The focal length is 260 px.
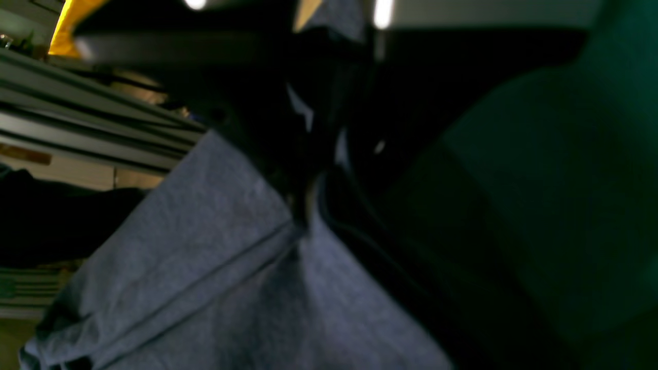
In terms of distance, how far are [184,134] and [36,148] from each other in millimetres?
127

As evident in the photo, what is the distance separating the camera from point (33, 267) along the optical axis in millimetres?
750

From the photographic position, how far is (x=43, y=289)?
2.457 ft

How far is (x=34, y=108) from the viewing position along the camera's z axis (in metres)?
0.220

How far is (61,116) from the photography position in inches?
9.32

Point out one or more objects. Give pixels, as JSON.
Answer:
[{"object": "T-shirt", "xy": [205, 267]}]

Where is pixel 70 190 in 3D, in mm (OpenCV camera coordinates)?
(-762, 19, 820)

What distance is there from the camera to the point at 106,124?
266 millimetres

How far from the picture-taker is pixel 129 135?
11.09 inches

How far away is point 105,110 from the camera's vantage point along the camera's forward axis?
0.272 m

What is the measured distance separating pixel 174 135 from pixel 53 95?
10.1cm

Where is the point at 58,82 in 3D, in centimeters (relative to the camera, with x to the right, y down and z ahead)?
(-24.6, -9.2, 24.8)

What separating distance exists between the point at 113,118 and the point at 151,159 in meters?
0.052

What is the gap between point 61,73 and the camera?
10.05 inches

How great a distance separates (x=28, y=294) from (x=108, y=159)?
2.484 ft
